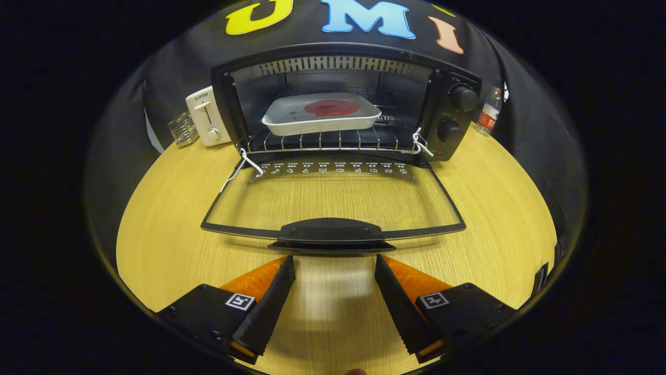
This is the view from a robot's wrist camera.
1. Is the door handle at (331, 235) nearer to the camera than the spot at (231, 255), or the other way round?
door handle at (331, 235)
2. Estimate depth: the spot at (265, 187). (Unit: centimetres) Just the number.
20.5
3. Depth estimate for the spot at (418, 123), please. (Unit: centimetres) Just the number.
18.7
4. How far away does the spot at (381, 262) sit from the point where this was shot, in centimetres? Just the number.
12.9
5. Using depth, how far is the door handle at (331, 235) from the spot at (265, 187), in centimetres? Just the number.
12.5
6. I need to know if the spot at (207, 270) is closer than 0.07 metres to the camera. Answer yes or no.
No
